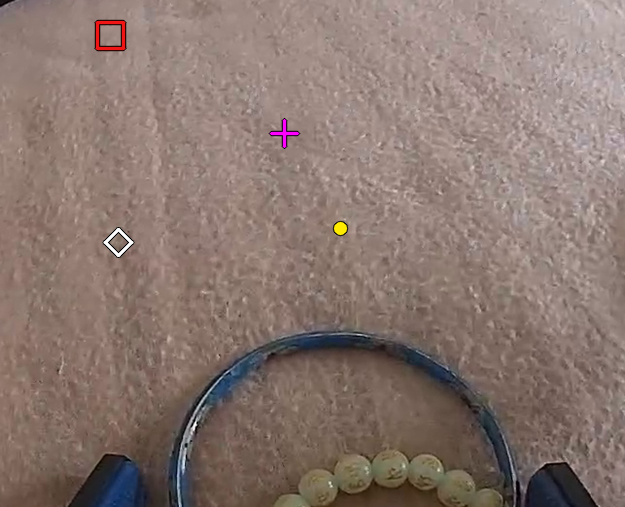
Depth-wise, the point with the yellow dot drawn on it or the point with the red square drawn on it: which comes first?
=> The point with the yellow dot drawn on it
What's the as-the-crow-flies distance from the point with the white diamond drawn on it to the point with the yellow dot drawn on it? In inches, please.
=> 2 inches
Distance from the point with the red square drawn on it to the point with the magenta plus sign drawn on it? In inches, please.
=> 3 inches
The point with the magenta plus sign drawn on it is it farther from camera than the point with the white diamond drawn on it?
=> Yes
